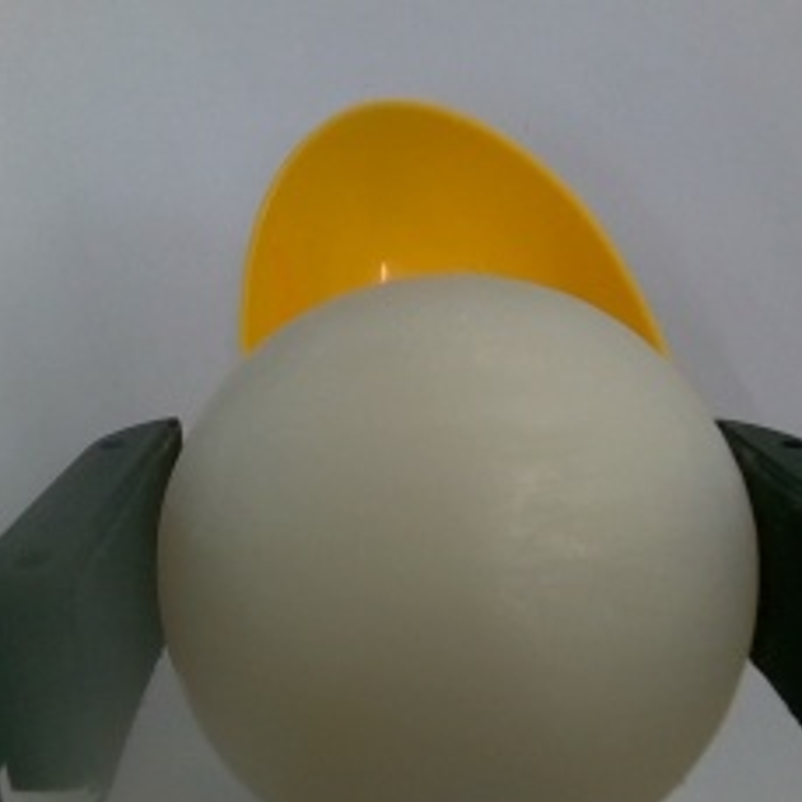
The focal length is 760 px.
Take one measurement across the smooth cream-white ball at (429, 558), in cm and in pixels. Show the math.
Physical size ≈ 6.3 cm
Endpoints: (162, 558), (754, 558)
Size in pixels = 754 − 162 = 592 px
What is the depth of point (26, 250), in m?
0.20
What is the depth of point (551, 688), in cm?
7.1
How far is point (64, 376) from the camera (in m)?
0.19
